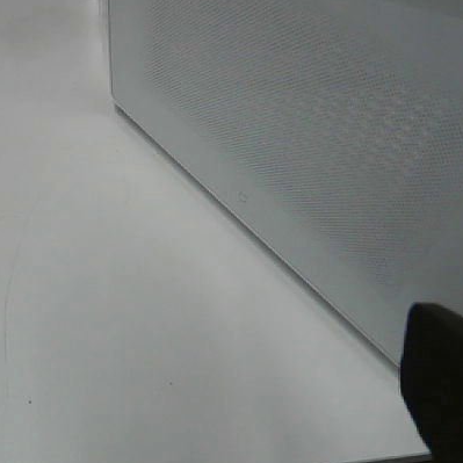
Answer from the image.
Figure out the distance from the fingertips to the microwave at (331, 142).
0.248 metres.
